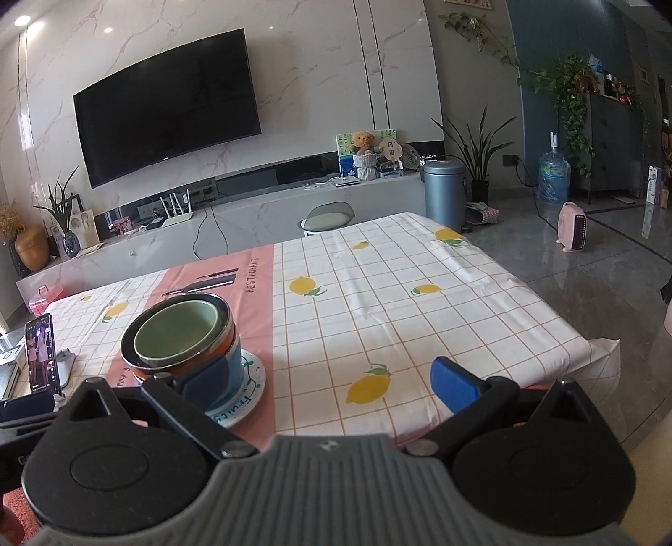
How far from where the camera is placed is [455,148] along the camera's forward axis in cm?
180.7

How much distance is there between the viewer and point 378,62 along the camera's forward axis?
4.996 ft

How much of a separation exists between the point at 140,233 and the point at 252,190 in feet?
2.387

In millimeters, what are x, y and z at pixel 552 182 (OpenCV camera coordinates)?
(1613, -736, 1789)

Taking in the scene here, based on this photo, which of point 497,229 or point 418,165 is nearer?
point 497,229

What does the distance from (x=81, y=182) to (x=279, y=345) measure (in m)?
2.092

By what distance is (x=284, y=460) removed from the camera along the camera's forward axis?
52 mm

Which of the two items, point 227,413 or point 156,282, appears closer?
point 227,413

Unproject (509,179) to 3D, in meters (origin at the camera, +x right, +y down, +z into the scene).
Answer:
(1.323, -0.775, 1.975)

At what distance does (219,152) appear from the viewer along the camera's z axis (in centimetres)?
165.4

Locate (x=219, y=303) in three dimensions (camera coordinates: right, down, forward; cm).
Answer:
(-11.2, 2.0, 30.4)

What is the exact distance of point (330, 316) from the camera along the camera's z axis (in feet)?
1.473

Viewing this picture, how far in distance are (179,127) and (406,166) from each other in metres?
1.343

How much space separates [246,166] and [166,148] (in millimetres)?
499

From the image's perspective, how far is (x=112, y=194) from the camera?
163.0 centimetres

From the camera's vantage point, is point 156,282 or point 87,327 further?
point 156,282

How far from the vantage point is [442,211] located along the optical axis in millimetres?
1564

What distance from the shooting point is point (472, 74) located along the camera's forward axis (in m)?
1.605

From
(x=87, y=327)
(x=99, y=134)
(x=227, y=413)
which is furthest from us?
(x=99, y=134)

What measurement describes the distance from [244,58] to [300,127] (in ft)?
1.750

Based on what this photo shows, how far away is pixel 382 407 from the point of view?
0.969ft

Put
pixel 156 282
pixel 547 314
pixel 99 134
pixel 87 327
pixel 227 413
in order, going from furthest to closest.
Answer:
1. pixel 99 134
2. pixel 156 282
3. pixel 87 327
4. pixel 547 314
5. pixel 227 413

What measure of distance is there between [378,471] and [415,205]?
1.787 meters
